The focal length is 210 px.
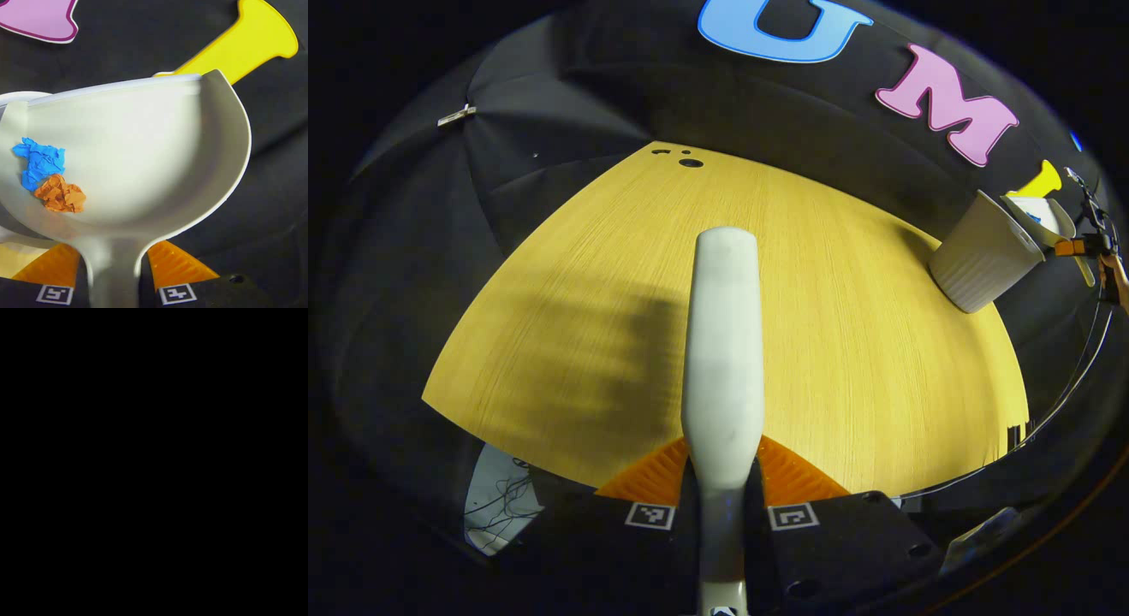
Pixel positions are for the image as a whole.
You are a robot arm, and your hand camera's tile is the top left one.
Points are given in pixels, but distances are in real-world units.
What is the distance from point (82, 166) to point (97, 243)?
75 mm

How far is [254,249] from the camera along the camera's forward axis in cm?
59.1

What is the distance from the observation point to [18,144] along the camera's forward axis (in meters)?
0.154

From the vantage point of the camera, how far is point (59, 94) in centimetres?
17.8

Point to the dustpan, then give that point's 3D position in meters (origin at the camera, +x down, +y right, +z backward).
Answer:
(125,164), at (0.010, -0.022, -0.162)

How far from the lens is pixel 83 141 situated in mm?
167

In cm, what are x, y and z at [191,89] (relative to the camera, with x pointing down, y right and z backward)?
(-6.5, 3.5, -17.8)

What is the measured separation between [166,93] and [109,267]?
0.515ft

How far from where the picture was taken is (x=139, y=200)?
152 millimetres

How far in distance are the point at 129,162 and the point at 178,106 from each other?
6.8 centimetres

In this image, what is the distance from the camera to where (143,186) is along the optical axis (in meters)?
0.156

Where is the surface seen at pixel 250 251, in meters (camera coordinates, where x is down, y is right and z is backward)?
(0.381, 0.354, -0.598)

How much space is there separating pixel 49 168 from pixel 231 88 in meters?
0.166

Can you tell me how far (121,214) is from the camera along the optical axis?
0.147m

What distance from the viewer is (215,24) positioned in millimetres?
229

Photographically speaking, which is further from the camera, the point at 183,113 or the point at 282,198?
the point at 282,198

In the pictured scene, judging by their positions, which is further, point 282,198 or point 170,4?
point 282,198

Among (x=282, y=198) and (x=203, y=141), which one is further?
(x=282, y=198)
